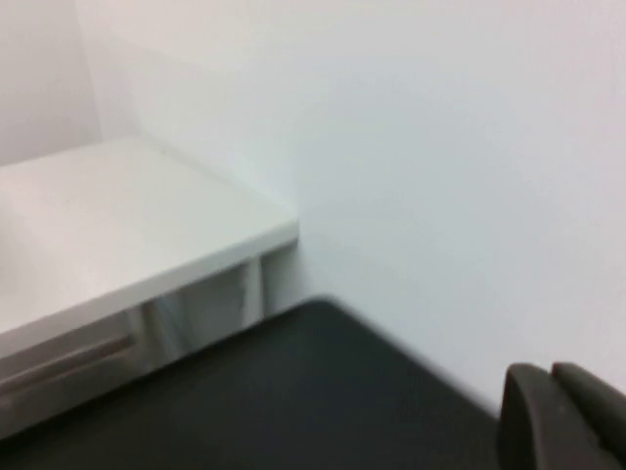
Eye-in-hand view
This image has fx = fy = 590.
Distance from camera to the white shelf located at (117, 230) minus distance to the spot at (278, 414): what is it?
Answer:
15.6 centimeters
Say the depth of the spot at (397, 389).
Answer:
65.8 centimeters
Is it more than 100 centimeters from the camera to the spot at (371, 441)? True or false?
Answer:
False
Say which is more distant from the camera: the spot at (186, 276) or the spot at (489, 242).
Answer:
The spot at (186, 276)
What's the depth of the spot at (296, 420) in this frame?
Answer:
61.8 centimeters
How far does the spot at (402, 213) lie from the point of view of this shot?
Answer:
61.7 centimeters
